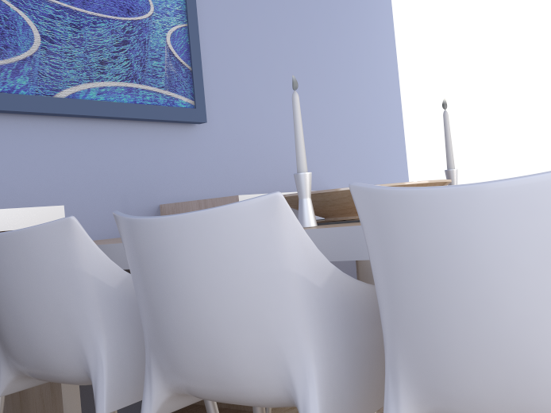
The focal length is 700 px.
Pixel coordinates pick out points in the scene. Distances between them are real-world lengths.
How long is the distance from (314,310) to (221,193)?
85.6 inches

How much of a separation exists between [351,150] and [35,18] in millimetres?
2119

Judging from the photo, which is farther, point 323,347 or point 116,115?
point 116,115

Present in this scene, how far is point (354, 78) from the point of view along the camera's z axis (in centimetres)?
430

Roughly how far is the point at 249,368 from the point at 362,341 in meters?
0.21

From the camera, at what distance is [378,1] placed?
459 cm

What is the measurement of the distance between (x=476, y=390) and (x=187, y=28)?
2.53 metres

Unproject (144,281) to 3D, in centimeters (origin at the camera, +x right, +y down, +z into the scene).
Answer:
(-24, 14, 135)

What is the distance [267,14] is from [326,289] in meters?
2.73

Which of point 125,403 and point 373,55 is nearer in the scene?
point 125,403

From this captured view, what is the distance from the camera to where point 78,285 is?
1.55 metres

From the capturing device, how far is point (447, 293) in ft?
3.07

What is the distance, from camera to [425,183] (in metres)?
1.74

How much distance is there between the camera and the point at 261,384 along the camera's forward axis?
124cm

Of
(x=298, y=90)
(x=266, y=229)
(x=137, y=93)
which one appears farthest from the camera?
(x=298, y=90)

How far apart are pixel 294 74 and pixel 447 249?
9.91ft

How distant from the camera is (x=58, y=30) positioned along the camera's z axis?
104 inches

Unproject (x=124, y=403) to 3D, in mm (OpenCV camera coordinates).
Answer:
(-330, 432, 1579)

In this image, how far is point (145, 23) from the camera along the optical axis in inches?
117

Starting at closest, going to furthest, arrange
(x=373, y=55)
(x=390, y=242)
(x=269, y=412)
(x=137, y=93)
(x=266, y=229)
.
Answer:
1. (x=390, y=242)
2. (x=266, y=229)
3. (x=269, y=412)
4. (x=137, y=93)
5. (x=373, y=55)

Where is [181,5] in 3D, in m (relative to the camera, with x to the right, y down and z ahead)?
(-0.42, -0.89, 3.14)

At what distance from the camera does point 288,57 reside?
381 cm

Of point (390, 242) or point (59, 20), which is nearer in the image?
point (390, 242)
